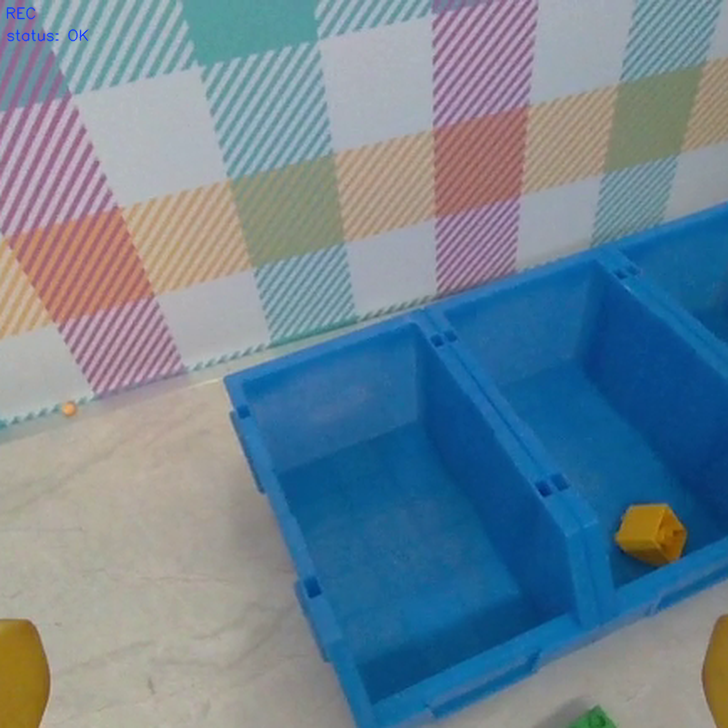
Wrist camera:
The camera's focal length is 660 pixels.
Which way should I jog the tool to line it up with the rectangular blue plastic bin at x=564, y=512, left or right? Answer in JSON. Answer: {"result": "right"}
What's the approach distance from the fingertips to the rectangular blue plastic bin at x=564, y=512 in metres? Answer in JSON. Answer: {"result_m": 0.233}
